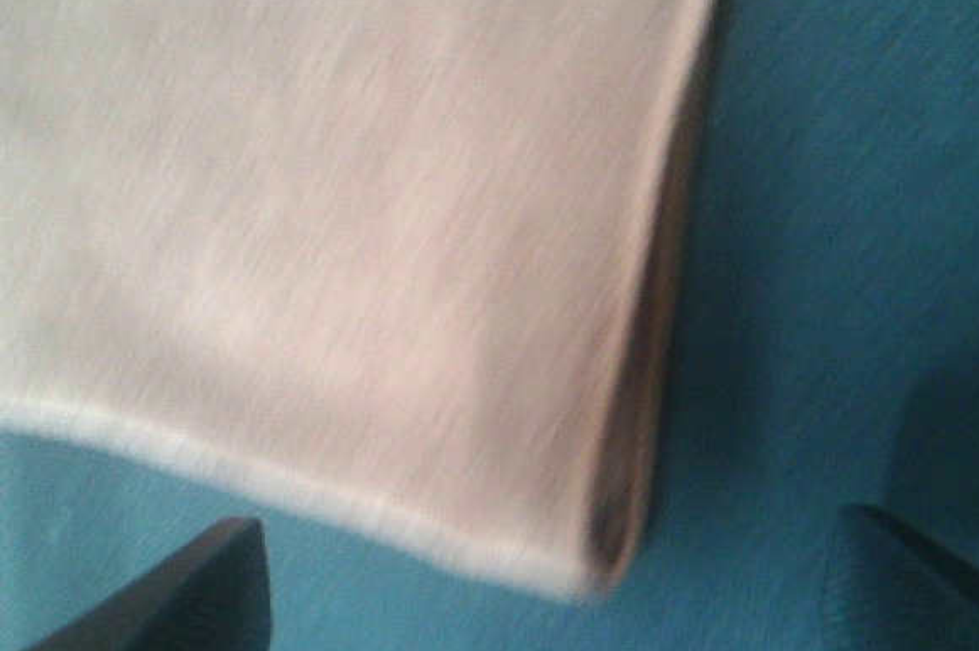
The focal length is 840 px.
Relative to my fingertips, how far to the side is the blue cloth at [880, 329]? right: 5.0 centimetres
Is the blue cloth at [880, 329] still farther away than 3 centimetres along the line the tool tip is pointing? no
